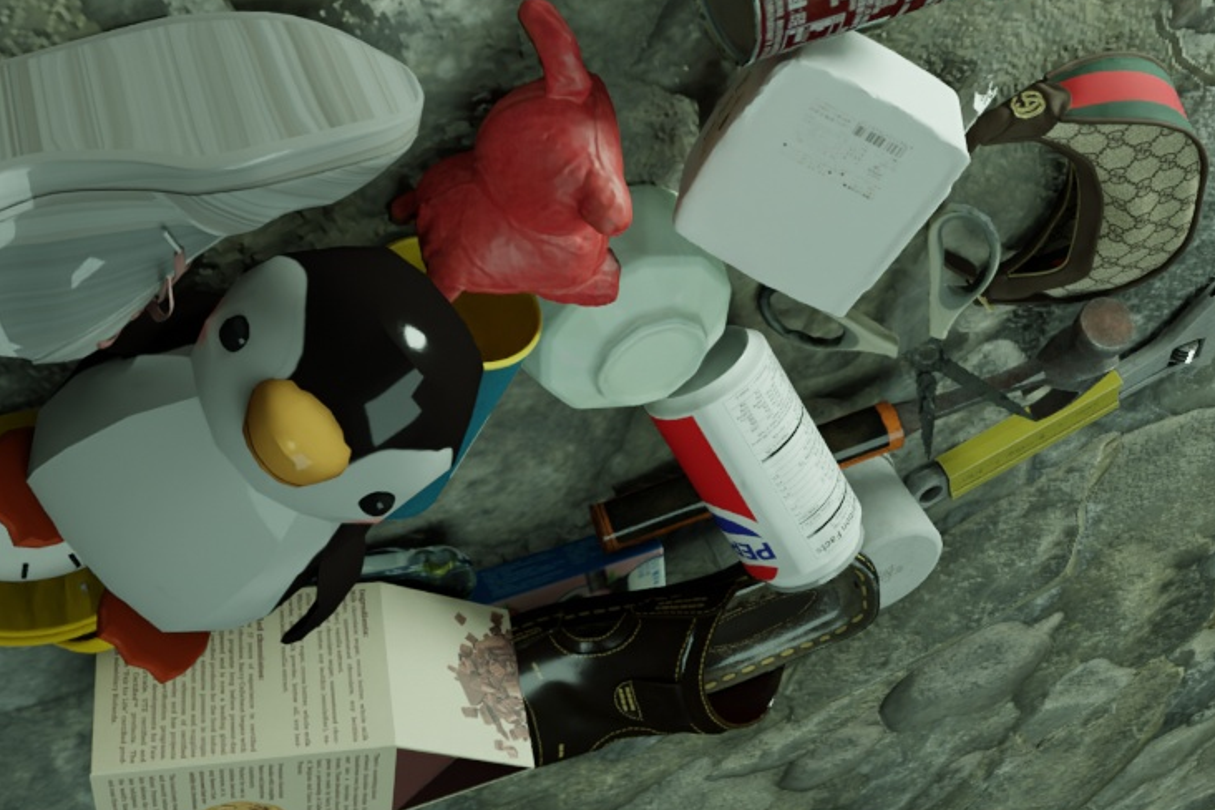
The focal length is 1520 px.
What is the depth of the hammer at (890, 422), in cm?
88.3
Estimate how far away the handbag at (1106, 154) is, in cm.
80.3
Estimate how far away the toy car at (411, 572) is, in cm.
80.9
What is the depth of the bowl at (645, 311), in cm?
71.5
